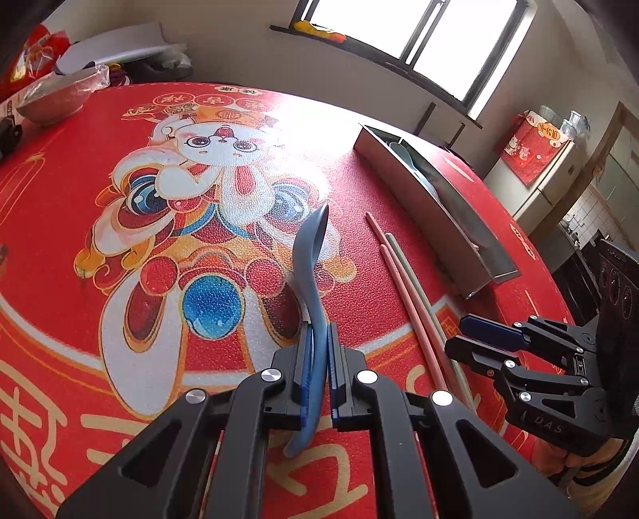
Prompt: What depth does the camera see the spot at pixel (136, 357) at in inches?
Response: 3.5 in.

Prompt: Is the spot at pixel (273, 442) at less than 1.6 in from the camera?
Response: no

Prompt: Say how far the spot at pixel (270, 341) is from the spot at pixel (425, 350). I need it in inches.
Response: Approximately 4.0 in.

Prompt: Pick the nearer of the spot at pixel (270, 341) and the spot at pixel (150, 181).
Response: Should be the spot at pixel (270, 341).

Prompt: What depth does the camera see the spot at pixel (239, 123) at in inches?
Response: Looks like 10.8 in.

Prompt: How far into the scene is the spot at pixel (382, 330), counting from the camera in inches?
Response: The camera is 6.0 in from the spot at pixel (382, 330).

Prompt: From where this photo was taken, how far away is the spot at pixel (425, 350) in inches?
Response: It's roughly 5.9 in from the lens.

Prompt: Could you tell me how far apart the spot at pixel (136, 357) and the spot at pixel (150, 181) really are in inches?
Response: About 5.7 in apart.

